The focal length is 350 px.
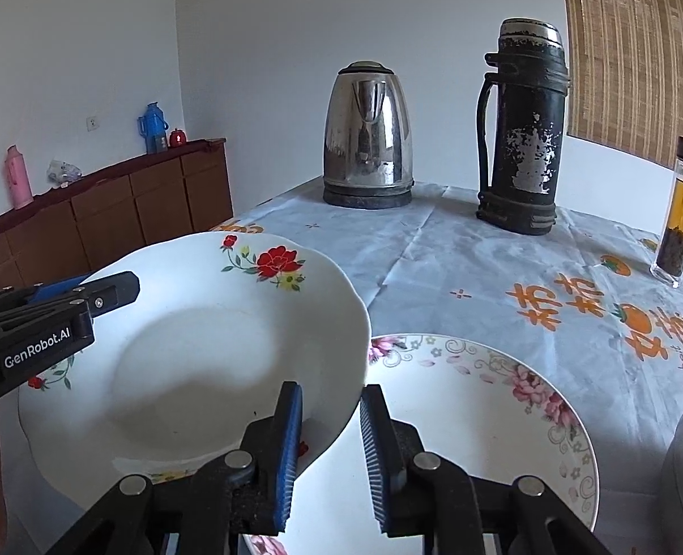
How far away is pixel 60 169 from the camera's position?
1.531m

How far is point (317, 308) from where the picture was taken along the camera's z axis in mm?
175

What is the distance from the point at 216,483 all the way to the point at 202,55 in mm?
2761

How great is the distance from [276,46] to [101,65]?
3.982 ft

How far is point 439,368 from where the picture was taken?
206 millimetres

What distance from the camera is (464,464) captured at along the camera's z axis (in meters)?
0.163

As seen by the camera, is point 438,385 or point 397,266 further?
point 397,266

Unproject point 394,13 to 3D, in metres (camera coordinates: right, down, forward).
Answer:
(0.291, -1.391, 1.423)

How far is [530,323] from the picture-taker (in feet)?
0.919

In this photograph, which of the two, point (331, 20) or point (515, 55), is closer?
point (515, 55)

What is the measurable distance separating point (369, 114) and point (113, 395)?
1.656 ft

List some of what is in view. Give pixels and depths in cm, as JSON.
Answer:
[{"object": "worktop", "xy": [436, 275], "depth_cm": 35.9}, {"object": "red-flowered plate", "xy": [210, 365], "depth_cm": 16.3}, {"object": "pink-flowered plate", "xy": [482, 422], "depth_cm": 18.3}]

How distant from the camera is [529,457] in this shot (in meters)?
0.153

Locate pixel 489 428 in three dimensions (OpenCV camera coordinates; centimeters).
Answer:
(8.8, 8.8, 17.8)

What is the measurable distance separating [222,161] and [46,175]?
1.263 metres

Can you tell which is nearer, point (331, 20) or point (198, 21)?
point (331, 20)

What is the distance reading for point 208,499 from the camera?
0.057 m

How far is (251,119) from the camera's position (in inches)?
83.34
